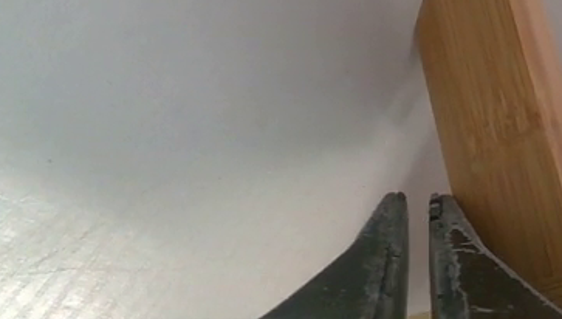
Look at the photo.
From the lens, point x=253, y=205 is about 15.6 cm away.
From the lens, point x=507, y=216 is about 13.5 cm away.
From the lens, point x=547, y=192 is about 12.7 cm away.
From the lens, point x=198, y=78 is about 13.5 cm away.
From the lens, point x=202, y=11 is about 12.9 cm away.
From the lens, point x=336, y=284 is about 9.4 cm away.
